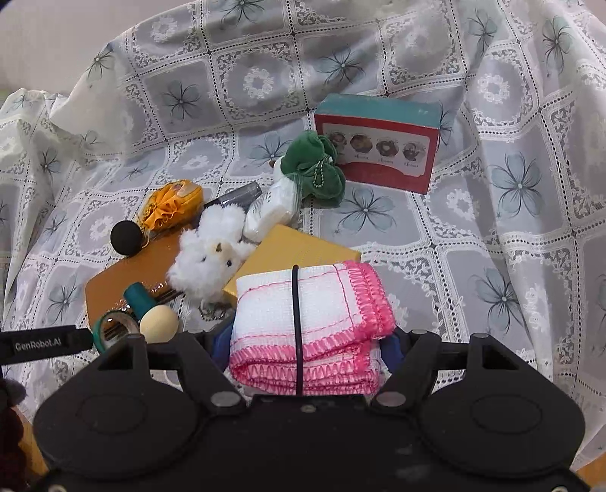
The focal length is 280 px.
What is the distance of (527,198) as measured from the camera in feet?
0.76

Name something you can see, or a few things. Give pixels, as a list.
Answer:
- lace tablecloth (492,196)

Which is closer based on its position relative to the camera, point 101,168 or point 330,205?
point 330,205

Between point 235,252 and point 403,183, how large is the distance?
212 millimetres

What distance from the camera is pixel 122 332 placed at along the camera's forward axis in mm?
225

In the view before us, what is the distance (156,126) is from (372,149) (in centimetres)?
35.1

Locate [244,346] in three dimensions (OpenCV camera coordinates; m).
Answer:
(-0.027, 0.039, 0.107)

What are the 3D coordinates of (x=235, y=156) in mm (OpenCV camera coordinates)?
(-118, -143, 412)

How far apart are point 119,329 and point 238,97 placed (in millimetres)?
333

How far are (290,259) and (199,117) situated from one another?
30.1 centimetres

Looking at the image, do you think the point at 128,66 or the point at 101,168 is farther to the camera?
the point at 101,168

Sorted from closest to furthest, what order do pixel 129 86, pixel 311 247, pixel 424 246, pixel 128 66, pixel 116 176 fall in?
pixel 311 247, pixel 424 246, pixel 128 66, pixel 129 86, pixel 116 176

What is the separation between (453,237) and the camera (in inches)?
10.51

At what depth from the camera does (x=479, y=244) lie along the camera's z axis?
10.26 inches

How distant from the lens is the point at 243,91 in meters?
0.35

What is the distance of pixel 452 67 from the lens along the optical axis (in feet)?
0.95

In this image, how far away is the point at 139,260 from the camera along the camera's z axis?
0.26 meters

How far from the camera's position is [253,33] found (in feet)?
0.96
